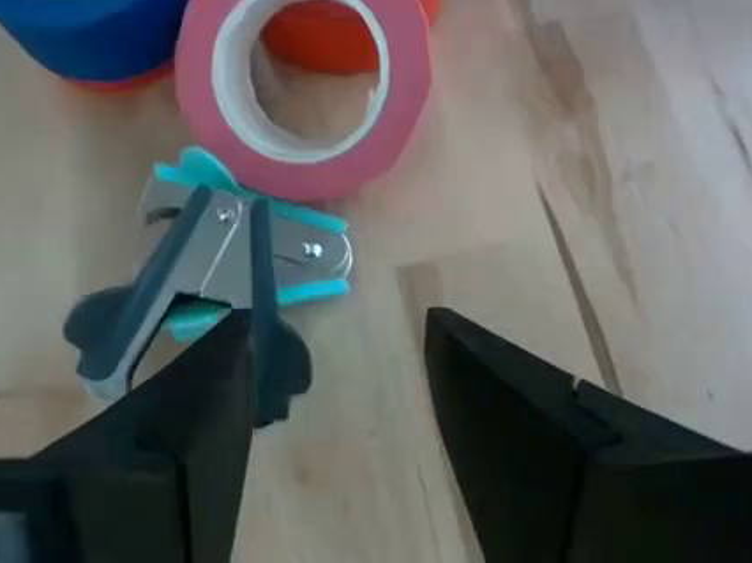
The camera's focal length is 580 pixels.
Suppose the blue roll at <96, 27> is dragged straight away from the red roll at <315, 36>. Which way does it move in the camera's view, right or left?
left
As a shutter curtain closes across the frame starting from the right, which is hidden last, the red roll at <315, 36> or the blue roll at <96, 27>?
the blue roll
